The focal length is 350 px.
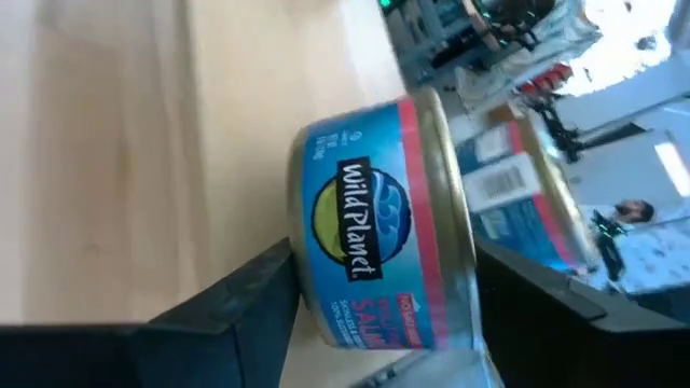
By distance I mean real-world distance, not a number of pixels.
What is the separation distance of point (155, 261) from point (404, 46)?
11.139 ft

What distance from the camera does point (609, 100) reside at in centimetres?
338.3

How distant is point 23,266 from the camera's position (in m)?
0.185

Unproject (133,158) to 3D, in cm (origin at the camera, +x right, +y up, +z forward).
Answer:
(-15.2, 2.5, 25.0)

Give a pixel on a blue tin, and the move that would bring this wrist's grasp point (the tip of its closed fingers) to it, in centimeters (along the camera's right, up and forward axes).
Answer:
[383, 227], offset (-0.2, 1.1, -2.6)

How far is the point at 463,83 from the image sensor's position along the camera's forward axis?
12.409 feet

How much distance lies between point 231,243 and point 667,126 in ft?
14.497

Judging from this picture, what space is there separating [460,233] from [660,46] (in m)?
4.518

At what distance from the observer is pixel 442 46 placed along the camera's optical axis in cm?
316.3

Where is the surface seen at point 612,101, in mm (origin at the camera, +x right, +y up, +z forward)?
(2598, 896, 3375)

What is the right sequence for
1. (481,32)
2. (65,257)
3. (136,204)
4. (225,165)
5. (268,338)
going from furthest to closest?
(481,32) > (136,204) > (65,257) > (225,165) > (268,338)

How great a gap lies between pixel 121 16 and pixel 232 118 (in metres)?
0.223

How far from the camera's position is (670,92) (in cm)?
318.1

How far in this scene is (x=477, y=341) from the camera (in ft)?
0.296

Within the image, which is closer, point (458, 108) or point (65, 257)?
point (65, 257)

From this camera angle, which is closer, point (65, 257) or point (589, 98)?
point (65, 257)

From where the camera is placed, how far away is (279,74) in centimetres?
17.8

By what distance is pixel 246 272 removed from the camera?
0.078m
